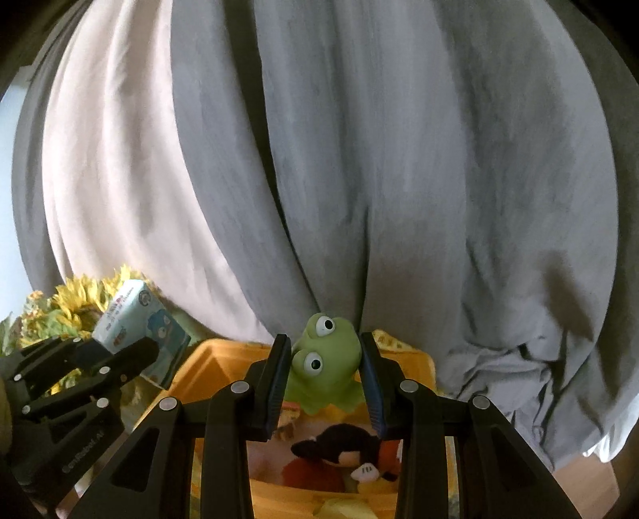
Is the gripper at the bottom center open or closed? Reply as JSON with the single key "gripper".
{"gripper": "open"}
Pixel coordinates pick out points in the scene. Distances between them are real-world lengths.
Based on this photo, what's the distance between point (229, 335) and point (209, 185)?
approx. 24.7 centimeters
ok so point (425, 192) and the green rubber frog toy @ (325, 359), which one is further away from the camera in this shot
point (425, 192)
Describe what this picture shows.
A black gripper is around a green frog toy above an orange bin of toys, with grey and pale pink curtains behind and yellow flowers off to the left.
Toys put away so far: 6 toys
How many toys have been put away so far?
So far, 6 toys have been put away.
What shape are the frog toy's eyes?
The frog toy's eyes are round.
